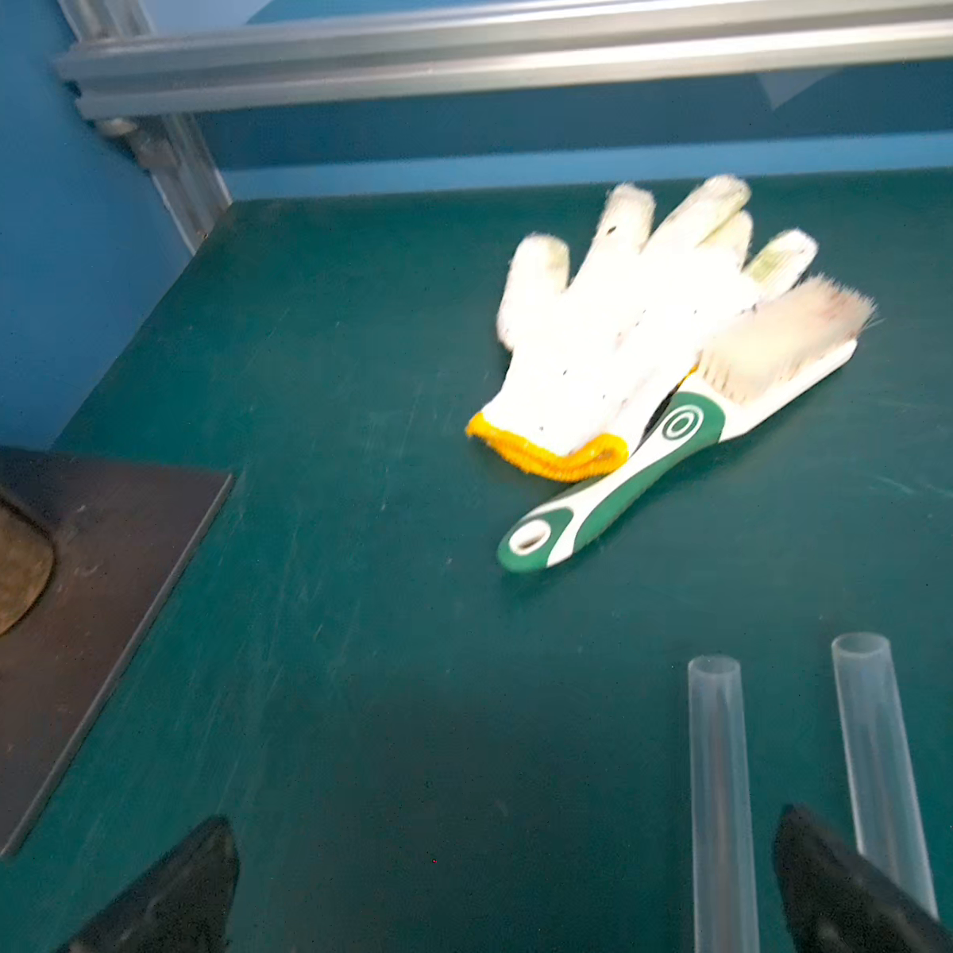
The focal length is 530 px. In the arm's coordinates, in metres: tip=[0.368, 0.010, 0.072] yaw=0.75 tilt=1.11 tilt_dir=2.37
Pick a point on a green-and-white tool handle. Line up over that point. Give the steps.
Green-and-white tool handle: pixel (563, 524)
Going straight down, the gripper lands at: (526, 844)
Offset right in the image ~ 0.016 m
Offset up in the image ~ 0.090 m
Image right, in the arm's axes = (cos(yaw), sin(yaw)) = (cos(0.75), sin(0.75)) = (0.732, 0.682)
Image up, in the arm's axes = (-sin(yaw), cos(yaw)) = (-0.682, 0.732)
Move = offset right * image right + offset up * image up = 0.016 * (0.732, 0.682) + 0.090 * (-0.682, 0.732) = (-0.050, 0.077) m
Goal = tip + move = (0.368, 0.010) + (-0.050, 0.077) = (0.318, 0.087) m
Length of the move = sqrt((-0.050)**2 + 0.077**2) = 0.092 m
Lined up before moving (within 0.02 m)? 0.092 >= 0.02, so no
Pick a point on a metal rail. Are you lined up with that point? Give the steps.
Metal rail: pixel (526, 44)
Going straight down, the gripper lands at: (526, 844)
Offset right in the image ~ 0.011 m
Offset up in the image ~ 0.358 m
Image right, in the arm's axes = (cos(yaw), sin(yaw)) = (cos(0.75), sin(0.75)) = (0.732, 0.682)
Image up, in the arm's axes = (-sin(yaw), cos(yaw)) = (-0.682, 0.732)
Move = offset right * image right + offset up * image up = 0.011 * (0.732, 0.682) + 0.358 * (-0.682, 0.732) = (-0.236, 0.270) m
Goal = tip + move = (0.368, 0.010) + (-0.236, 0.270) = (0.132, 0.280) m
Length of the move = sqrt((-0.236)**2 + 0.270**2) = 0.359 m
Lined up (within 0.02 m)? 0.359 >= 0.02, so no
